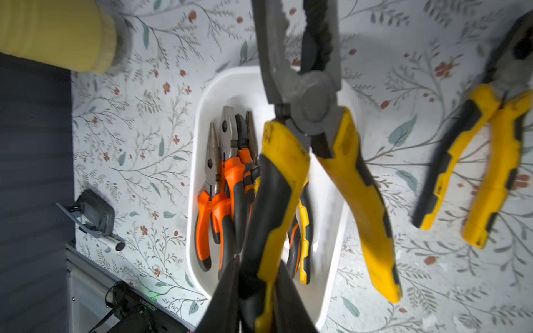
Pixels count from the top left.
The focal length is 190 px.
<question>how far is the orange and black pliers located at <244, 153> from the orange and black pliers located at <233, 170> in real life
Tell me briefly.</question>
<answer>I'd say 2.7 cm.</answer>
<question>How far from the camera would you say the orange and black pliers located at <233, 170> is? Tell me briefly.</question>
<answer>Somewhere near 20.9 cm.</answer>
